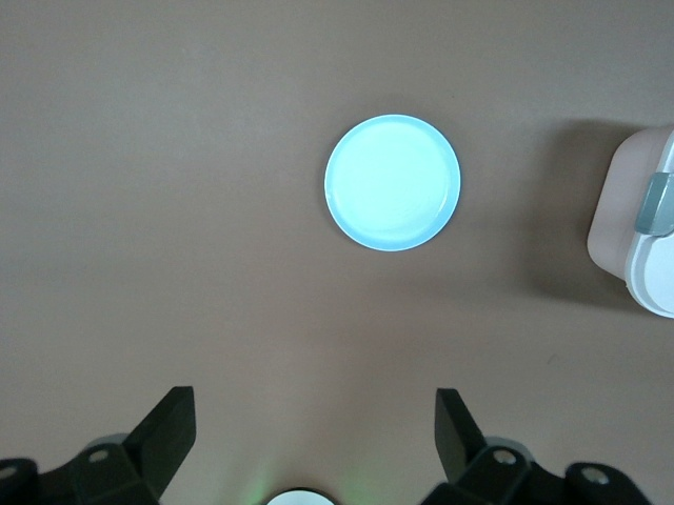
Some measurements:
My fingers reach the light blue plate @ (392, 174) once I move 8.2 centimeters to the right, 14.2 centimeters up and 41.6 centimeters forward.
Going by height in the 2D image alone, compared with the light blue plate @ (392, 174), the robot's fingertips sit lower.
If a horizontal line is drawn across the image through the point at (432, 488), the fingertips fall above it.
